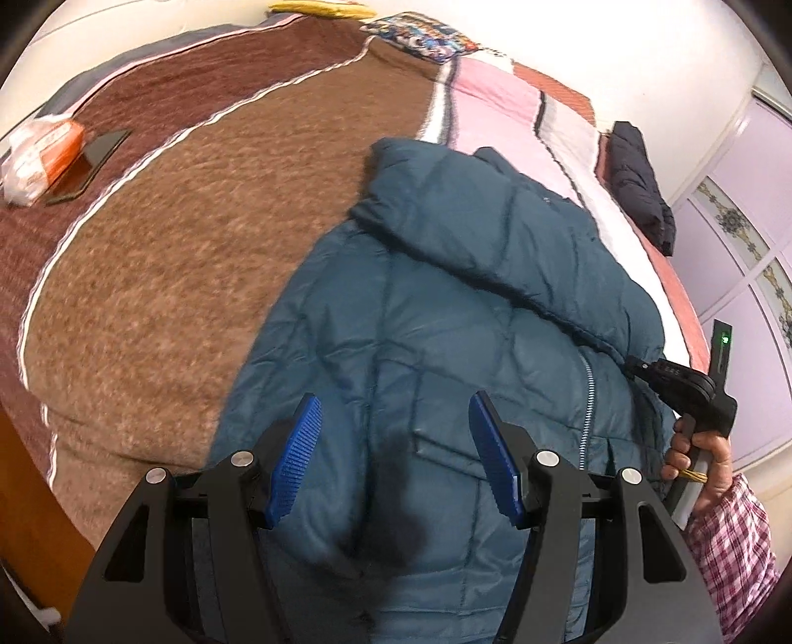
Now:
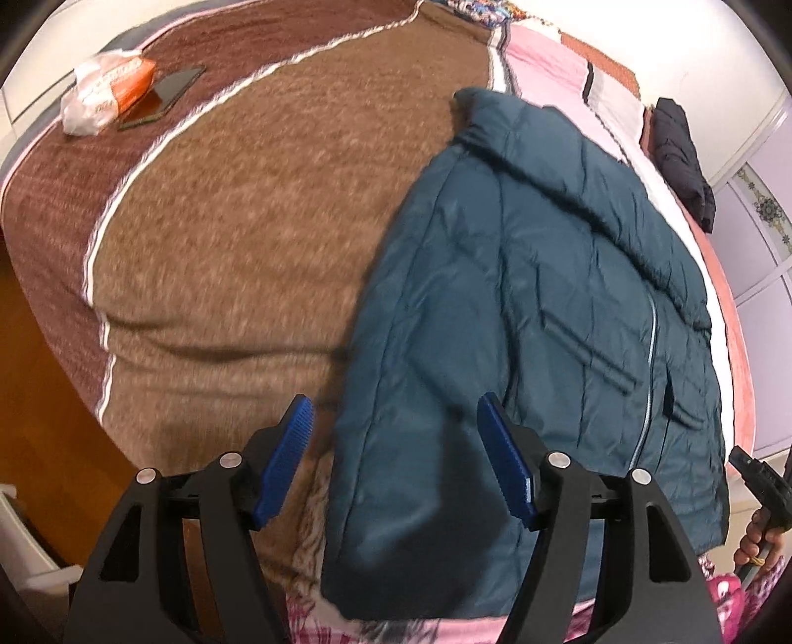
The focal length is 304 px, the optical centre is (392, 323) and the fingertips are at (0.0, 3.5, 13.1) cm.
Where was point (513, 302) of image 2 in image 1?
[379, 426]
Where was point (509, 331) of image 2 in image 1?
[369, 462]
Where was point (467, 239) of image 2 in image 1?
[332, 351]
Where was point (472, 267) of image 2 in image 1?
[332, 388]
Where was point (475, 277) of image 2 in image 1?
[333, 401]
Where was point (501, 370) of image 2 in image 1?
[349, 511]
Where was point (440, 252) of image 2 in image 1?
[298, 373]
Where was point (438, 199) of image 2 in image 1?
[306, 301]
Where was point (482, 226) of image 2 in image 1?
[354, 331]
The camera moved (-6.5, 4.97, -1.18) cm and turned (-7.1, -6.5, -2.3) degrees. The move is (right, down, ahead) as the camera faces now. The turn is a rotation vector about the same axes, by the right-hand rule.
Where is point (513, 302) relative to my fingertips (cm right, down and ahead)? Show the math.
In image 1: (379, 426)
Lens distortion: too large to triangulate
Estimated depth ≈ 17.8 cm
Right of the camera ≈ 7.5 cm
Down from the camera ≈ -1.3 cm
From the fingertips = (right, down, depth) − fingertips = (7.5, -1.3, 17.8) − (0.0, 3.5, 13.1) = (7.5, -4.8, 4.7) cm
Between the fingers? no
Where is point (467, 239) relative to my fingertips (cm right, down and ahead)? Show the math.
In image 1: (332, 351)
Lens distortion: small
Without the rotation = (332, 351) rotated by (7.1, 6.5, 2.3) degrees = (367, 311)
Parallax in x = 367 − 467 = -100 px
Pixels from centre = 367 − 392 = -25 px
Depth = (focal length × move right − pixels from centre × move ahead) / parallax = (304 × (-6.5) − (-25) × (-1.18)) / (-100) = (-1976 − 29.5) / (-100) = -2005.5 / (-100) = 20.1 cm
Right of the camera ≈ 5.2 cm
Down from the camera ≈ -5.8 cm
From the fingertips = (right, down, depth) − fingertips = (5.2, -5.8, 20.1) − (0.0, 3.5, 13.1) = (5.2, -9.3, 7.0) cm
Between the fingers? no
